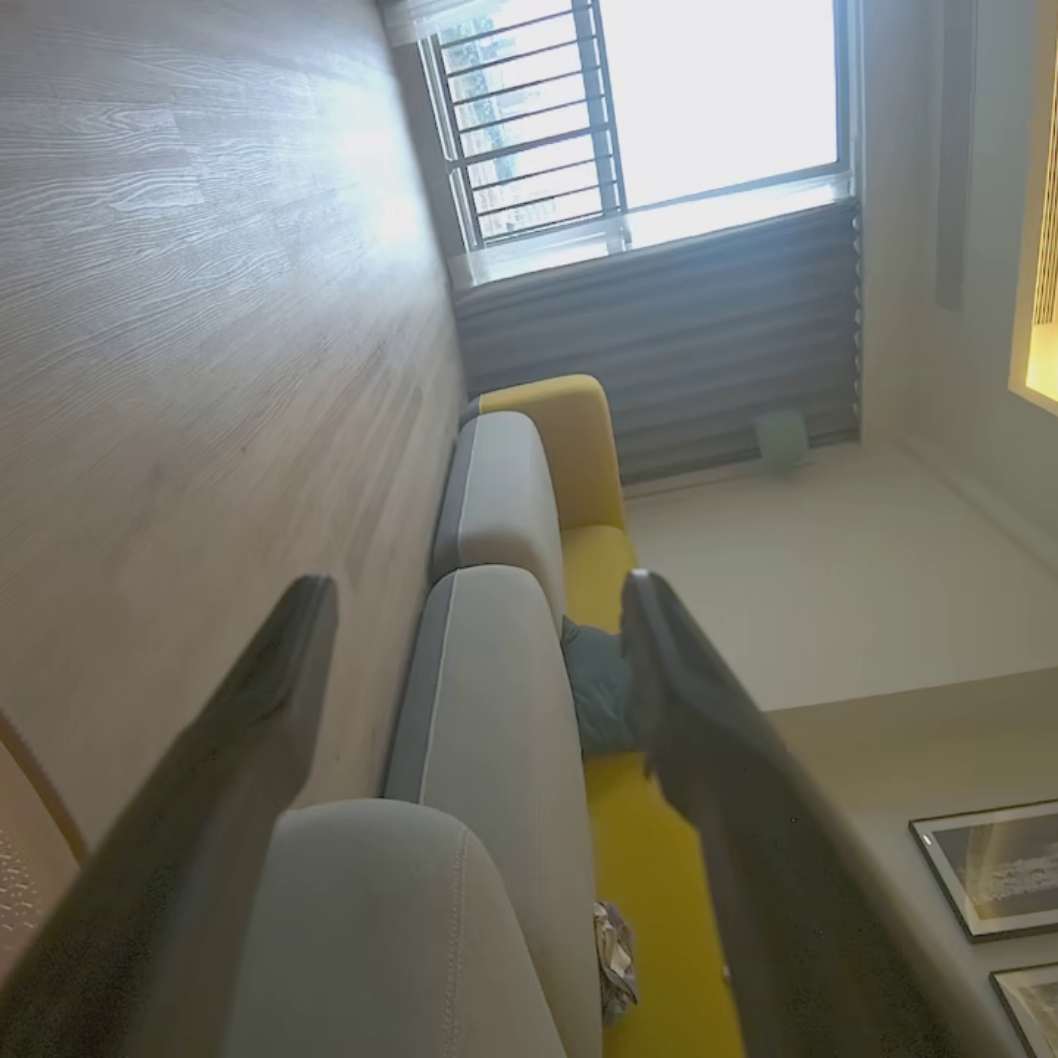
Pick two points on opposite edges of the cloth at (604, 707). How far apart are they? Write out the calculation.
Real span: about 36.5 cm
Edge pixels: (590, 628), (613, 753)
Span in the image = sqrt((613 - 590)^2 + (753 - 628)^2) = 127 px
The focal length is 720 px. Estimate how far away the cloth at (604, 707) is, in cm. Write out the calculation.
Depth = focal length * real span / span in the image = 720 * 36.5 / 127 = 206.9 cm
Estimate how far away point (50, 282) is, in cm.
73.7
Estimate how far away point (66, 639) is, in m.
0.679
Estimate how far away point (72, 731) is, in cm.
66.4
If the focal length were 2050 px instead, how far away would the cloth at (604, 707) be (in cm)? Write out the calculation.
Depth = focal length * real span / span in the image = 2050 * 36.5 / 127 = 589.2 cm
